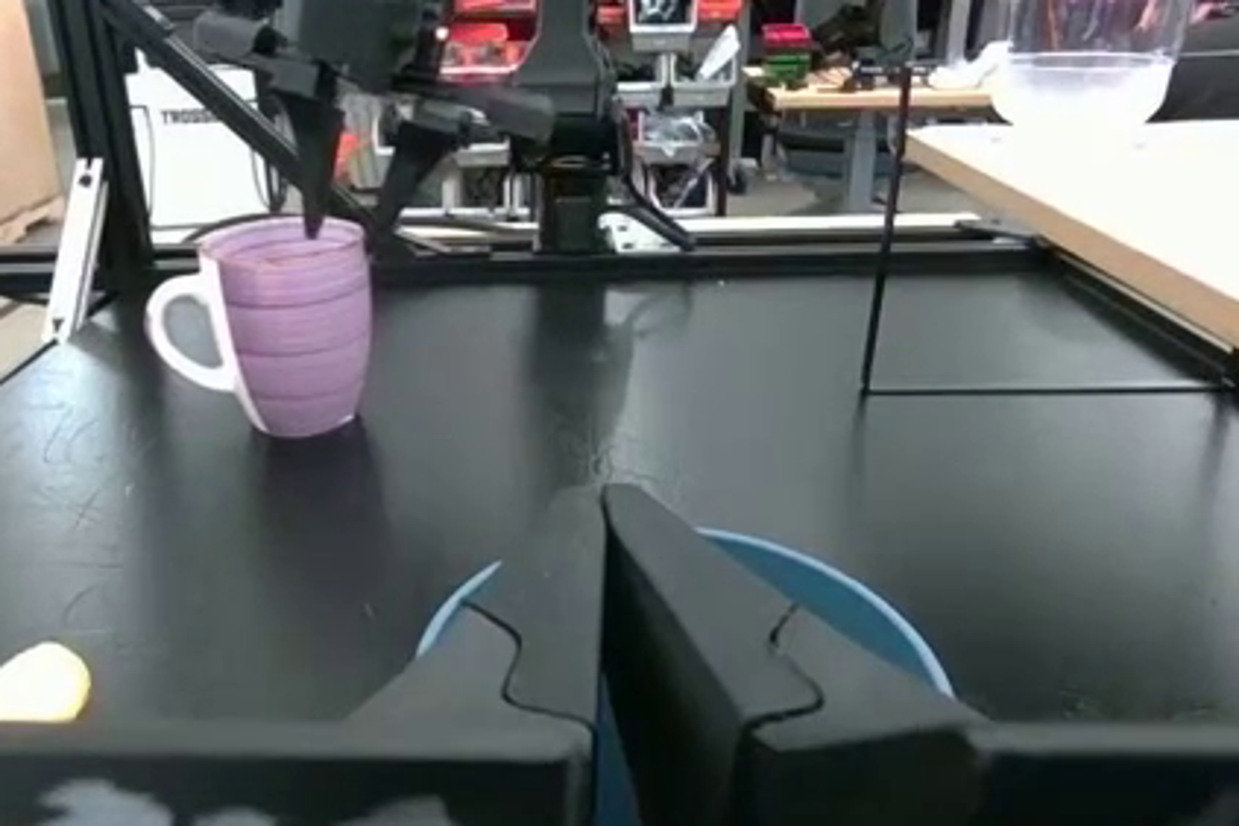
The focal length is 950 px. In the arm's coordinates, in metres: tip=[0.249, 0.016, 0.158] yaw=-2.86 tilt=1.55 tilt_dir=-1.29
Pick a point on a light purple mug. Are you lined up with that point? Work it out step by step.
Light purple mug: at (279, 282)
Going straight down, the gripper lands: below the picture
Offset right in the picture ≈ -0.128 m
Offset up in the picture ≈ 0.362 m
Picture right, in the arm's axes = (cos(yaw), sin(yaw)) = (cos(-2.86), sin(-2.86)) = (-0.961, -0.278)
Picture up, in the arm's axes = (-sin(yaw), cos(yaw)) = (0.278, -0.961)
Move = offset right * picture right + offset up * picture up = -0.128 * (-0.961, -0.278) + 0.362 * (0.278, -0.961) = (0.224, -0.312) m
Goal = tip + move = (0.249, 0.016) + (0.224, -0.312) = (0.473, -0.296) m
Distance to move = sqrt(0.224^2 + (-0.312)^2) = 0.384 m
Lined up (within 0.02 m)? 0.384 >= 0.02, so no
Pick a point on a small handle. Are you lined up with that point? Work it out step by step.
Small handle: at (194, 288)
Going straight down, the gripper lands: below the picture
Offset right in the picture ≈ -0.182 m
Offset up in the picture ≈ 0.393 m
Picture right, in the arm's axes = (cos(yaw), sin(yaw)) = (cos(-2.86), sin(-2.86)) = (-0.961, -0.278)
Picture up, in the arm's axes = (-sin(yaw), cos(yaw)) = (0.278, -0.961)
Move = offset right * picture right + offset up * picture up = -0.182 * (-0.961, -0.278) + 0.393 * (0.278, -0.961) = (0.284, -0.327) m
Goal = tip + move = (0.249, 0.016) + (0.284, -0.327) = (0.533, -0.311) m
Distance to move = sqrt(0.284^2 + (-0.327)^2) = 0.433 m
Lined up (within 0.02 m)? 0.433 >= 0.02, so no
